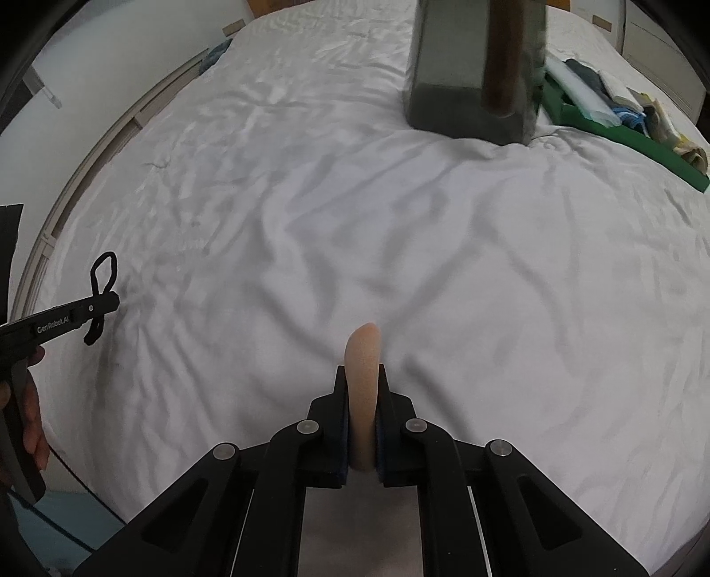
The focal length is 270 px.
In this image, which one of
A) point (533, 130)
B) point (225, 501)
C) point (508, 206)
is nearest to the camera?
point (225, 501)

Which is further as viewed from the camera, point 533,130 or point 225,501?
point 533,130

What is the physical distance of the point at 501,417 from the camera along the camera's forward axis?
0.096 meters

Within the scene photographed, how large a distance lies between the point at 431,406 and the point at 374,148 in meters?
0.170

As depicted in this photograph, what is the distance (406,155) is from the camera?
0.167 metres

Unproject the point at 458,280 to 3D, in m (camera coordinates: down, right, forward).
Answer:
(-0.009, 0.045, 0.124)

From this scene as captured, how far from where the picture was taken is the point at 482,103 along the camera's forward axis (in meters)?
0.113

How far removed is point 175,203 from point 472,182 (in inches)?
10.41

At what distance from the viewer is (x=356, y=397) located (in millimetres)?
91

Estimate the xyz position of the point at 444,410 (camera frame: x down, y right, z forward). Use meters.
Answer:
(0.045, 0.034, 0.103)

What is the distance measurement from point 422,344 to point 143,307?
0.207 m

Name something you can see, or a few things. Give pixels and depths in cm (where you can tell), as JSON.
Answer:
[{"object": "grey box-shaped bag", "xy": [448, 89], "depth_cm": 14.7}, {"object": "brown strap", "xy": [501, 58]}, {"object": "green tray", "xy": [620, 138]}]

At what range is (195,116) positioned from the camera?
0.336 m

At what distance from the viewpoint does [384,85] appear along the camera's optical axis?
224 millimetres

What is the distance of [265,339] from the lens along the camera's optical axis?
13.4 centimetres

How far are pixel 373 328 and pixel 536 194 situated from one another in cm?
12.8

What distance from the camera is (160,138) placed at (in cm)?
34.6

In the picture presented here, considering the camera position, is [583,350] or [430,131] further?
[430,131]
